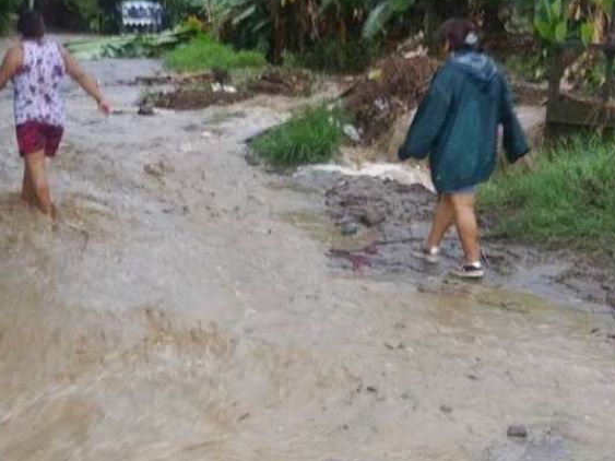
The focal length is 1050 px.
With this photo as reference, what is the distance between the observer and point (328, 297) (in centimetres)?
626

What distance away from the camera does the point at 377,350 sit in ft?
17.7

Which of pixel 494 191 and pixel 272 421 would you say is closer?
pixel 272 421

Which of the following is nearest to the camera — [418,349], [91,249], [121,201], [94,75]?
[418,349]

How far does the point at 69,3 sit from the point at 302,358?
30.2 m

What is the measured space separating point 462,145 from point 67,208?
3.08 m

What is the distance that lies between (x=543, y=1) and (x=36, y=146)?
6871 mm

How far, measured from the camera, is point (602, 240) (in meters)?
7.36

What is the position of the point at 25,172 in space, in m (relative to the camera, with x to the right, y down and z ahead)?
(-2.10, -0.43, 7.62)

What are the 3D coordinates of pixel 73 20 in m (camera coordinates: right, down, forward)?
(-7.74, -7.00, 33.94)

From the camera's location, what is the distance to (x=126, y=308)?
5.90 meters

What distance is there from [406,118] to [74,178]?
136 inches

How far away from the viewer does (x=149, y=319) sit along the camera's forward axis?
226 inches

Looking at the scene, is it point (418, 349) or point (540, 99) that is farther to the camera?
point (540, 99)

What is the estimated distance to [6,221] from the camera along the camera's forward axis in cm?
744

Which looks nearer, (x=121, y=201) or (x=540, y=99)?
(x=121, y=201)

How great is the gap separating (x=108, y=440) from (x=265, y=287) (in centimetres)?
220

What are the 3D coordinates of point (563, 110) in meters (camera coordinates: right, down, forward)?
(2.17, -1.04, 9.39)

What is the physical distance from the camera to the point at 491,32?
564 inches

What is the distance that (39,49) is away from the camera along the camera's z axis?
7000 millimetres

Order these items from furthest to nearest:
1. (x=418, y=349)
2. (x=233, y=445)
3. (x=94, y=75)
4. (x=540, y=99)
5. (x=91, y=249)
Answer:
(x=94, y=75)
(x=540, y=99)
(x=91, y=249)
(x=418, y=349)
(x=233, y=445)

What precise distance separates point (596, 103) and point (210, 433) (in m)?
5.87

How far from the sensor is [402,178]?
9814 mm
